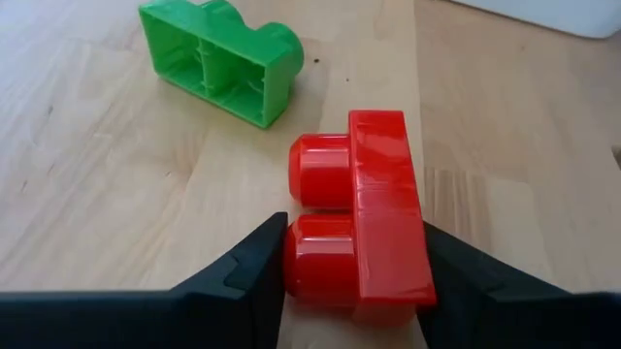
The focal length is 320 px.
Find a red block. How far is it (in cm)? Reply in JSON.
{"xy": [356, 263], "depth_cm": 7.8}
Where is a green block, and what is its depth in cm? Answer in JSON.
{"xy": [234, 63], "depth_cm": 13.3}
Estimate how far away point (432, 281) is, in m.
0.077
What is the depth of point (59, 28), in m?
0.158
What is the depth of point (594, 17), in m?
0.193
